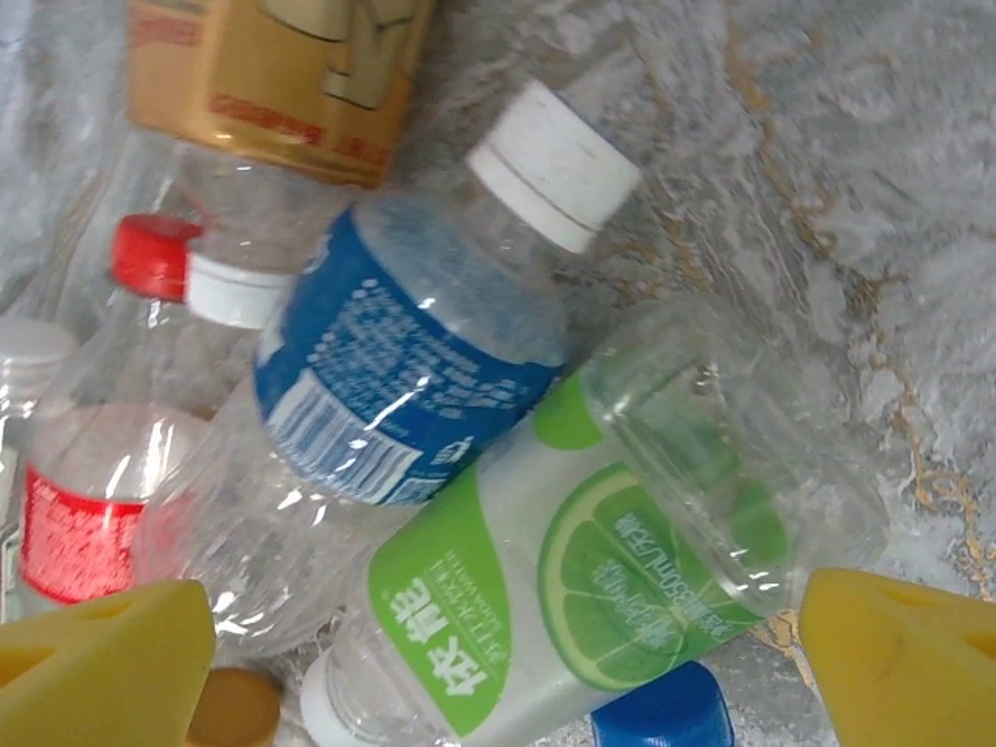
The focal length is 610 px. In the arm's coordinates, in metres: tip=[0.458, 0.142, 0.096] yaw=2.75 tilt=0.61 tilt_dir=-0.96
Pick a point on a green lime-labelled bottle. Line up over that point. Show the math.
Green lime-labelled bottle: at (576, 607)
Spot straight below the gripper: (562, 554)
Error right in the image ≈ 0.003 m
Error up in the image ≈ -0.010 m
Image right, in the arm's axes = (cos(yaw), sin(yaw)) = (cos(2.75), sin(2.75)) = (-0.924, 0.382)
Image up, in the arm's axes = (-sin(yaw), cos(yaw)) = (-0.382, -0.924)
Move = error right * image right + error up * image up = 0.003 * (-0.924, 0.382) + (-0.010) * (-0.382, -0.924) = (0.001, 0.010) m
Goal = tip + move = (0.458, 0.142) + (0.001, 0.010) = (0.459, 0.152) m
Length of the move = sqrt(0.001^2 + 0.010^2) = 0.010 m
Lined up before the move (within 0.02 m)? 0.010 < 0.02, so yes
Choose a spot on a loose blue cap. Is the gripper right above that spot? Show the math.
Loose blue cap: at (662, 719)
Spot straight below the gripper: (562, 554)
Error right in the image ≈ 0.014 m
Error up in the image ≈ -0.040 m
Image right, in the arm's axes = (cos(yaw), sin(yaw)) = (cos(2.75), sin(2.75)) = (-0.924, 0.382)
Image up, in the arm's axes = (-sin(yaw), cos(yaw)) = (-0.382, -0.924)
Move = error right * image right + error up * image up = 0.014 * (-0.924, 0.382) + (-0.040) * (-0.382, -0.924) = (0.002, 0.042) m
Goal = tip + move = (0.458, 0.142) + (0.002, 0.042) = (0.460, 0.184) m
Length of the move = sqrt(0.002^2 + 0.042^2) = 0.042 m
Lined up (within 0.02 m)? 0.042 >= 0.02, so no
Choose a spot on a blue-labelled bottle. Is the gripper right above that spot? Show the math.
Blue-labelled bottle: at (405, 374)
Spot straight below the gripper: (562, 554)
Error right in the image ≈ -0.030 m
Error up in the image ≈ 0.033 m
Image right, in the arm's axes = (cos(yaw), sin(yaw)) = (cos(2.75), sin(2.75)) = (-0.924, 0.382)
Image up, in the arm's axes = (-sin(yaw), cos(yaw)) = (-0.382, -0.924)
Move = error right * image right + error up * image up = -0.030 * (-0.924, 0.382) + 0.033 * (-0.382, -0.924) = (0.015, -0.042) m
Goal = tip + move = (0.458, 0.142) + (0.015, -0.042) = (0.473, 0.100) m
Length of the move = sqrt(0.015^2 + (-0.042)^2) = 0.045 m
Lined up (within 0.02 m)? 0.045 >= 0.02, so no
